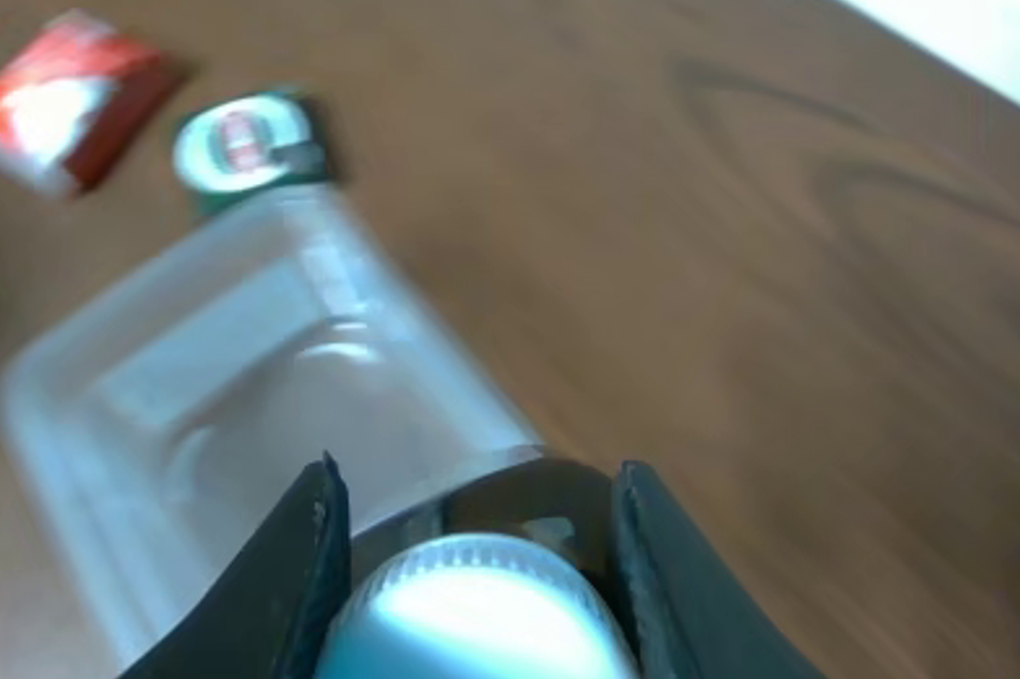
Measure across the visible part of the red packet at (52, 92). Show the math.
True size ≈ 7.5 cm
Endpoints: (14, 62), (124, 149)
Size in pixels = √((124 - 14)² + (149 - 62)²) = 140 px
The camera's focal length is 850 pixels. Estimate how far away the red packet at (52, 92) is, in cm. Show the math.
Distance from the camera = focal length · true size / size in pixels = 850 · 7.5 / 140 = 45.5 cm
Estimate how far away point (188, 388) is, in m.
0.36
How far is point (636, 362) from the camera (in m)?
0.38
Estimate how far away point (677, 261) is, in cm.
40.5
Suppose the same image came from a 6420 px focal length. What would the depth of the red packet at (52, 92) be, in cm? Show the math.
Distance from the camera = focal length · true size / size in pixels = 6420 · 7.5 / 140 = 343.9 cm
